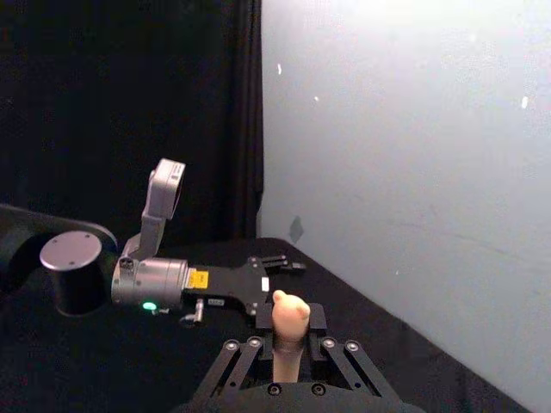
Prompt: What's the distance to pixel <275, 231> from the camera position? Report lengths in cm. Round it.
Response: Roughly 99 cm from the viewpoint.

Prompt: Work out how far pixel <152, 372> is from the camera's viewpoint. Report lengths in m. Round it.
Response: It's about 0.44 m away.

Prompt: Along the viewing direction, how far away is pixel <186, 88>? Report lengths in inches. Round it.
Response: About 36 in.

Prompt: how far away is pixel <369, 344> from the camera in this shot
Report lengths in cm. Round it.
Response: Depth: 51 cm.

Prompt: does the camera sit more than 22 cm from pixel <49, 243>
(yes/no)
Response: yes

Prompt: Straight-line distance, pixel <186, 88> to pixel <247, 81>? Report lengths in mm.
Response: It's about 173 mm.

